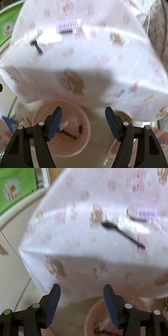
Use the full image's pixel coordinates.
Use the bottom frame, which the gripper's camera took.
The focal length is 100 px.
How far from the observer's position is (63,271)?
0.771 feet

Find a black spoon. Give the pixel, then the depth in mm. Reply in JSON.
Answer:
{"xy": [121, 233], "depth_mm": 212}

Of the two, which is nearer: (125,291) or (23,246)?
(23,246)

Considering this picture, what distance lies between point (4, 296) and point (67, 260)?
1.477ft

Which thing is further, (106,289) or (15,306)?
(15,306)

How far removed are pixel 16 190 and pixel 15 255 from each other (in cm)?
32.9

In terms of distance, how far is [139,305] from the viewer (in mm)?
299

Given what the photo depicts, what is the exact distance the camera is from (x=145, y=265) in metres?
0.16

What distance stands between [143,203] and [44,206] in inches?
11.69

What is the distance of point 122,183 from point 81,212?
0.15m

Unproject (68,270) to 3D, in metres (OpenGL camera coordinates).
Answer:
(-0.035, -0.039, -0.222)

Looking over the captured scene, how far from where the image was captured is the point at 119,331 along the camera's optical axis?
1.257 ft

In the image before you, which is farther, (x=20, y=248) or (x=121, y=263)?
(x=20, y=248)

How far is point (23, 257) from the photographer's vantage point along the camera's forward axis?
208 millimetres

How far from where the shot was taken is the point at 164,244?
0.19 m

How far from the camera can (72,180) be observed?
21.7 cm

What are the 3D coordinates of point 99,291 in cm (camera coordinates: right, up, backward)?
(4.9, -12.2, -30.0)

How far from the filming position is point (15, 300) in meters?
0.44

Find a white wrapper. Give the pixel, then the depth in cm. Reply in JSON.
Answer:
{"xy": [132, 225], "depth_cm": 23.2}
